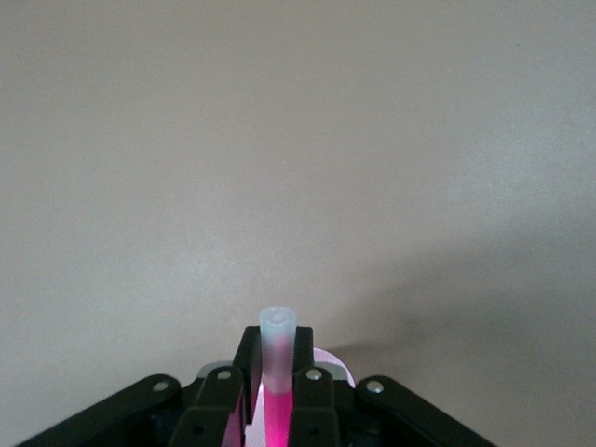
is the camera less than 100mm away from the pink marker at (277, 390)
No

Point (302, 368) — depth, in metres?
0.126m

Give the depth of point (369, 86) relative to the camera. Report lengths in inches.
13.1in

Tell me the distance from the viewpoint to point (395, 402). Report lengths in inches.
4.0in

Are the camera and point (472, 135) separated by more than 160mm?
Yes

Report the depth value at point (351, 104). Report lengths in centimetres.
33.2cm

